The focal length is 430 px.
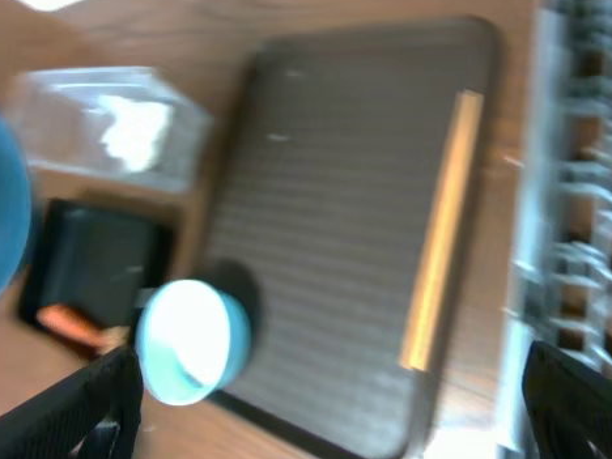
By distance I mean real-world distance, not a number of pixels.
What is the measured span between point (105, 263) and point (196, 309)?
0.22m

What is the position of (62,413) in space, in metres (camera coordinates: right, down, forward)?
(-0.036, 0.027, 0.065)

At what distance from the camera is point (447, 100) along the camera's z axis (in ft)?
1.24

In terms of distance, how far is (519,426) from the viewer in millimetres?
218

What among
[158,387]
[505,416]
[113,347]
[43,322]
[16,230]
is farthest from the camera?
[43,322]

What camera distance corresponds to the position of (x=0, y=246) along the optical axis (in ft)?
1.07

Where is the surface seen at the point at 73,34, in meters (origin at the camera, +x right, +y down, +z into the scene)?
(-0.437, -0.368, 0.824)

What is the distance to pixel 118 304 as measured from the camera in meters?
0.57

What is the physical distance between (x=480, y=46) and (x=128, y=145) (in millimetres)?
448

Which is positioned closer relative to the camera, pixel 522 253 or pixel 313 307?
pixel 522 253

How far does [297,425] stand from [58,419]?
14.33 inches

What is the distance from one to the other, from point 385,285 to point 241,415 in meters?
0.20

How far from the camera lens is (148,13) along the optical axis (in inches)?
27.32

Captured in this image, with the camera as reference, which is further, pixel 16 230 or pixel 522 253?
pixel 16 230

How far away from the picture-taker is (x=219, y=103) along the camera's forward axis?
0.55m

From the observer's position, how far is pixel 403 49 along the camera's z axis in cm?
41.3

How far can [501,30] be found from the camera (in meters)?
0.36

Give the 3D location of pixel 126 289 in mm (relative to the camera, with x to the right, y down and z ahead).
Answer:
(-234, 79, 572)

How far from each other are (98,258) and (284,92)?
1.179 ft

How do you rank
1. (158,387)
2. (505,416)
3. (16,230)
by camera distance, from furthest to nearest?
(158,387) > (16,230) > (505,416)

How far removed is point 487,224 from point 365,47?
229mm

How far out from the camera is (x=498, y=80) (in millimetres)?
354

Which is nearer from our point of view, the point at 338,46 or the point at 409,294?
the point at 409,294
